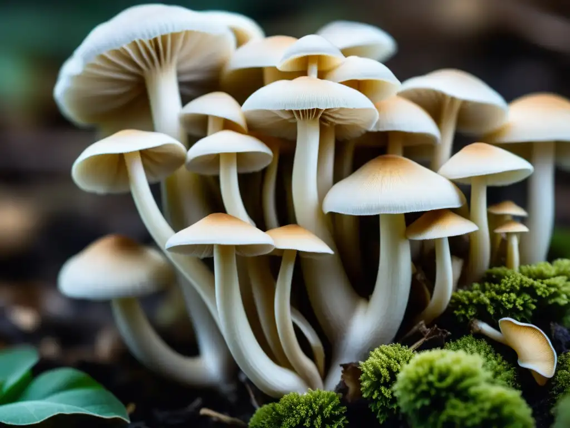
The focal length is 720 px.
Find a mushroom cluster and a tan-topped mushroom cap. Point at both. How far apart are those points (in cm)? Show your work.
Mushroom cluster: at (293, 188), depth ~ 22.7 cm
Tan-topped mushroom cap: at (391, 189), depth ~ 20.4 cm
Difference across the image ~ 2.7 cm
Depth difference = 22.7 - 20.4 = 2.3 cm
Distance = sqrt(difference across the image**2 + depth difference**2) = sqrt(2.7**2 + 2.3**2) = 3.5 cm
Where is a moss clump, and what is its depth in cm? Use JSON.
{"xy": [383, 378], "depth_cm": 20.3}
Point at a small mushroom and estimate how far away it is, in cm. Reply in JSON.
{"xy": [230, 297], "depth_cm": 21.8}
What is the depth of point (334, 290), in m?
0.231
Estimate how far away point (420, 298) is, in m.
0.237
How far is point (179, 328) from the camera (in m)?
0.311
